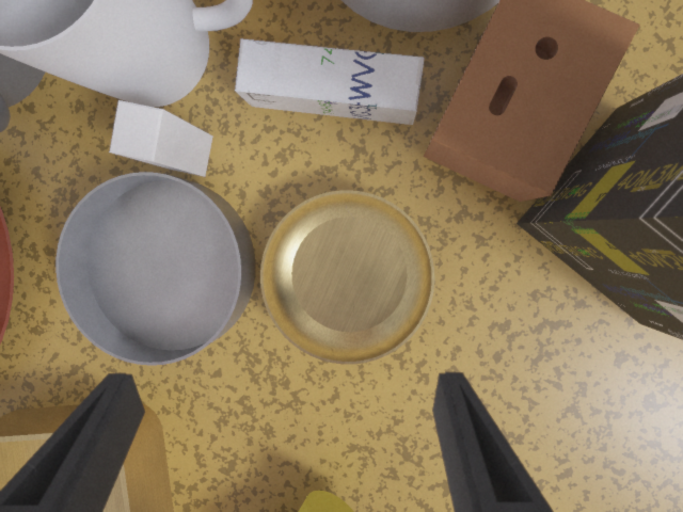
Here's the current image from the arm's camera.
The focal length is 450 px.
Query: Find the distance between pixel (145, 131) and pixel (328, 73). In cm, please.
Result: roughly 8.1 centimetres
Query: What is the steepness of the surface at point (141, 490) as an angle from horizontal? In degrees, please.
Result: roughly 90 degrees
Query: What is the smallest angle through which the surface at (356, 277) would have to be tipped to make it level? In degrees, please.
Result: roughly 0 degrees
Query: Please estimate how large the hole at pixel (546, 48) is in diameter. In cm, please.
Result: roughly 0.9 centimetres
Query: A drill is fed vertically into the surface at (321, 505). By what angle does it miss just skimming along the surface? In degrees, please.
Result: roughly 0 degrees
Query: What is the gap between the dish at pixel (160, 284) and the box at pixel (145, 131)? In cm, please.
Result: roughly 0.4 centimetres
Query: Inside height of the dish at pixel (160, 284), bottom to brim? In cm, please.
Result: roughly 2.1 centimetres
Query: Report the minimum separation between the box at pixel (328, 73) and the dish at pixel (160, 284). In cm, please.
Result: roughly 4.7 centimetres
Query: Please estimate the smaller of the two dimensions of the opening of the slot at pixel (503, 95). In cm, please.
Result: roughly 0.7 centimetres
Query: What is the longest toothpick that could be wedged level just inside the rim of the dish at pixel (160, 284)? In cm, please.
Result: roughly 9.0 centimetres
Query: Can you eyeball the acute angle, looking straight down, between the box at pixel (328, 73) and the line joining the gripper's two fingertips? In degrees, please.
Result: roughly 8 degrees
